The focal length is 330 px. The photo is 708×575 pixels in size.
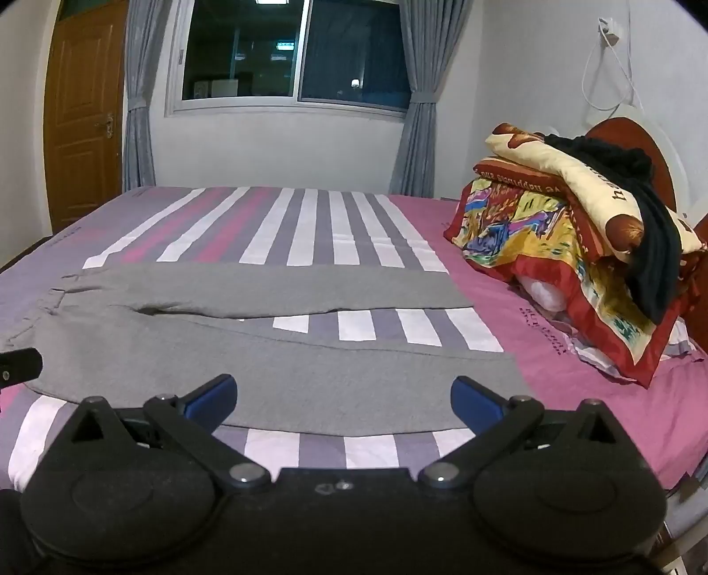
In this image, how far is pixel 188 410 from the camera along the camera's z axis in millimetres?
89

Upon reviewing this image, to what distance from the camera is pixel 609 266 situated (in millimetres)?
509

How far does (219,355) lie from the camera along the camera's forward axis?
0.410 meters

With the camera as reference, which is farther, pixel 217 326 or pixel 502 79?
pixel 502 79

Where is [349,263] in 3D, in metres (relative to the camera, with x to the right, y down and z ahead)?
(0.000, -0.074, 0.702)

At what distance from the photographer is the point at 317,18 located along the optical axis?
1542 millimetres

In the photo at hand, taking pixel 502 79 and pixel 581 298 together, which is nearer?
pixel 581 298

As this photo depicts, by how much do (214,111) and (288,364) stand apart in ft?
6.525

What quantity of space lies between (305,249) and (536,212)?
0.550 m

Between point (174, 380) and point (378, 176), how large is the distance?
1.979 metres

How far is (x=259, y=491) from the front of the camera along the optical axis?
0.050 meters

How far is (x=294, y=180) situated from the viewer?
2008 mm

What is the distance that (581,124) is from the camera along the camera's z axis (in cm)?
95.4

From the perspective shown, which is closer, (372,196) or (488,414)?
(488,414)

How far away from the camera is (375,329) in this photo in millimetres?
505

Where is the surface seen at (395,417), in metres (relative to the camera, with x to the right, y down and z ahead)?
(0.053, 0.136, 0.355)

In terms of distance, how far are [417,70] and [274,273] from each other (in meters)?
1.813
